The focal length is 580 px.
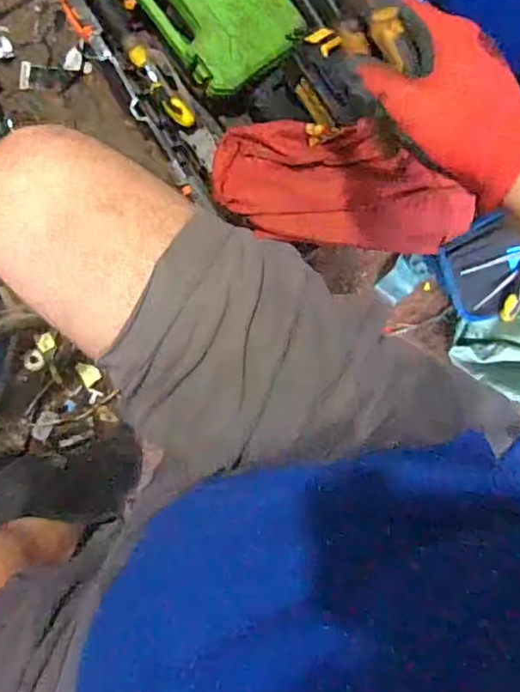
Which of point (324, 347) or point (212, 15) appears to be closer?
point (324, 347)

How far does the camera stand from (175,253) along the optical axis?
14.48 inches

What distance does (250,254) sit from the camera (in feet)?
1.300

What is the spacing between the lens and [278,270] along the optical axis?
0.404 meters

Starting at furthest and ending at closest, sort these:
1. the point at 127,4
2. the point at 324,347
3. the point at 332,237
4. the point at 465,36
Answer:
1. the point at 127,4
2. the point at 332,237
3. the point at 324,347
4. the point at 465,36

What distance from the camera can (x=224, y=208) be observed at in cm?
61.8

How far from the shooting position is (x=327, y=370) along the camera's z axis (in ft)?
1.298

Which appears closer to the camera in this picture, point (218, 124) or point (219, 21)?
point (219, 21)

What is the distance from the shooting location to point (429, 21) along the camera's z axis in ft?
1.107

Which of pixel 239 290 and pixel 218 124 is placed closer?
pixel 239 290

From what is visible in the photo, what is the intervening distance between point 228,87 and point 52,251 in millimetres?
440

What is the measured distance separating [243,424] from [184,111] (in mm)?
465

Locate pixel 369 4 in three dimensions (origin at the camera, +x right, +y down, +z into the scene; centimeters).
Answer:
(6.8, -21.2, 34.8)

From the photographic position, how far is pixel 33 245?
0.356 metres

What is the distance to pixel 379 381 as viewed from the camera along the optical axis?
40.0 centimetres

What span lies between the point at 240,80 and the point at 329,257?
0.270 meters

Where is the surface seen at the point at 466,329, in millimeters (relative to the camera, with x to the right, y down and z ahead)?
(294, -26, 850)

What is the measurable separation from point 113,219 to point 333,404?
0.187 metres

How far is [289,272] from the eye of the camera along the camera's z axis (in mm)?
409

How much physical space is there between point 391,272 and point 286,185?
285 mm

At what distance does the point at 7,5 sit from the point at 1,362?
0.508m

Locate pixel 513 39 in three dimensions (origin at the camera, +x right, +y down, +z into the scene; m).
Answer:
(0.232, -0.281, 0.522)

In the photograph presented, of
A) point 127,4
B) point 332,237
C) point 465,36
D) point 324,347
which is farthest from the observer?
point 127,4
